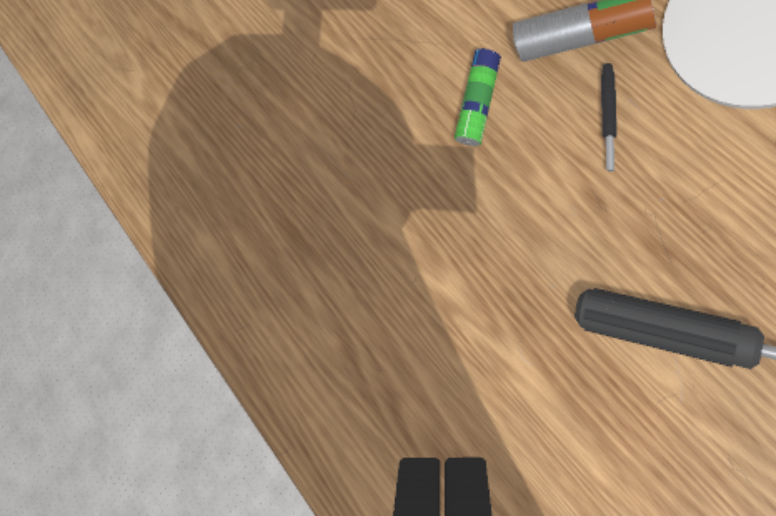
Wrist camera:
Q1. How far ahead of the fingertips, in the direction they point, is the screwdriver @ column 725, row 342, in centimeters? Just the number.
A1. 18.3

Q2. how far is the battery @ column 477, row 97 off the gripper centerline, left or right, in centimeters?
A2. 1.8 right

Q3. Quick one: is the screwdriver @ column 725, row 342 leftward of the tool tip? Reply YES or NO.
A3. NO

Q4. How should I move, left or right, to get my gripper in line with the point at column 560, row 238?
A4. right

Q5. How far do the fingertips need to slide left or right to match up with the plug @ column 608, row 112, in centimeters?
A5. 8.2 right

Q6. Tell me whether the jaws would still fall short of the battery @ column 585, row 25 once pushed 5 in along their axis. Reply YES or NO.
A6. YES

